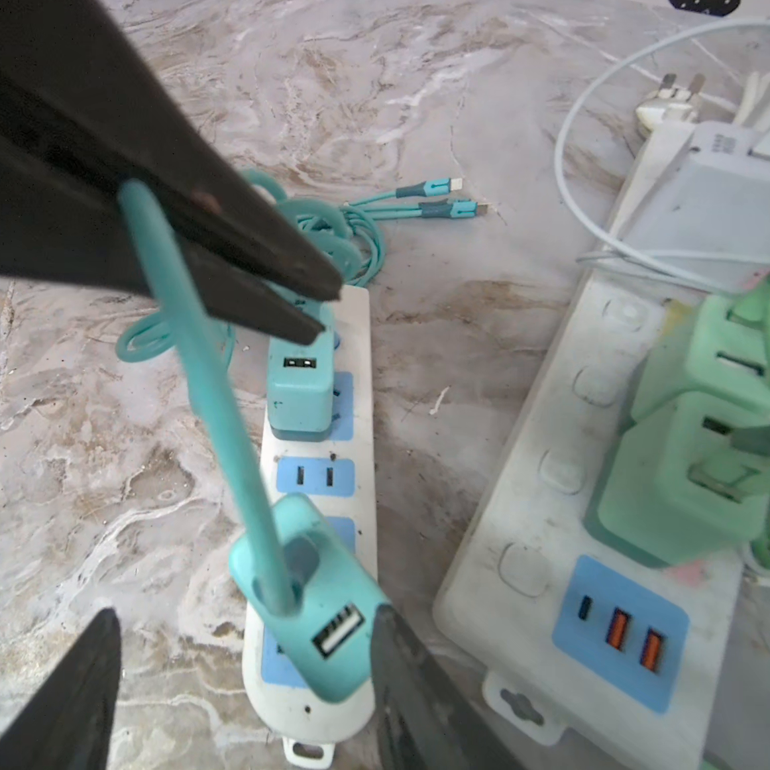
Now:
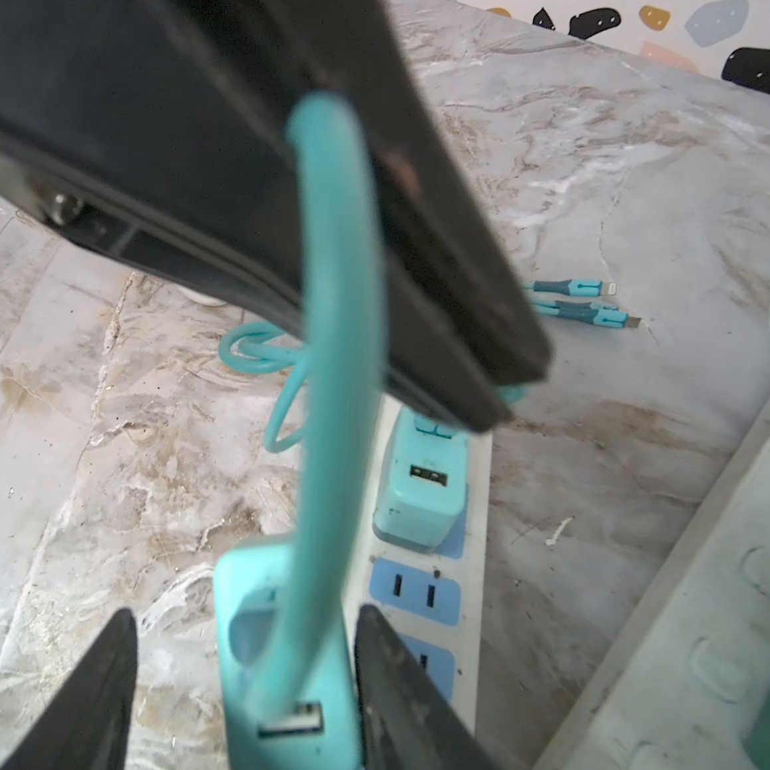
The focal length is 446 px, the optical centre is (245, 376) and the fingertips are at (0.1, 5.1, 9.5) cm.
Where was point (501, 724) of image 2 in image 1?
[406, 570]
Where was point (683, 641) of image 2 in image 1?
[534, 457]
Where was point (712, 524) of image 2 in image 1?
[551, 360]
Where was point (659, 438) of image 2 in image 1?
[513, 303]
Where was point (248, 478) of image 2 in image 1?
[162, 423]
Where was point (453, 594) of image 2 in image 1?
[348, 470]
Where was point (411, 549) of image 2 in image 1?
[307, 439]
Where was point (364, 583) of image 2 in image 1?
[271, 481]
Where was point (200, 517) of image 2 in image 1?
[121, 470]
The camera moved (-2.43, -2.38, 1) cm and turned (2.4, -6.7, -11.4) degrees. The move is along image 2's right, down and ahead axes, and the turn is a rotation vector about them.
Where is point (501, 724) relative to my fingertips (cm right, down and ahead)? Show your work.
Same point in image 1: (406, 570)
Lens distortion: small, but non-square pixels can throw off triangulation
Depth by eye ≈ 17.5 cm
Right of the camera ≈ 10.1 cm
Down from the camera ≈ 12.8 cm
Offset = (right, down, depth) − fingertips = (10.1, 12.8, 17.5) − (0.1, 5.1, 9.5) = (10.0, 7.7, 8.0) cm
Between the fingers? no
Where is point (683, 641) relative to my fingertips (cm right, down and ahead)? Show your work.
Same point in image 1: (534, 457)
Lens distortion: small
With the camera's turn undone = (534, 457) rotated by (-2.4, 6.7, 11.4) degrees = (591, 551)
Shift in x = 591 − 683 = -92 px
Pixels from centre = 591 − 245 = 346 px
Depth = (focal length × move right − pixels from centre × move ahead) ÷ shift = (446 × (-2.43) − 346 × 1) ÷ (-92) = (-1083.78 − 346) ÷ (-92) = -1429.78 ÷ (-92) = 15.5 cm
Right of the camera ≈ 15.3 cm
Down from the camera ≈ 8.6 cm
Offset = (right, down, depth) − fingertips = (15.3, 8.6, 15.5) − (0.1, 5.1, 9.5) = (15.2, 3.5, 6.0) cm
Between the fingers? no
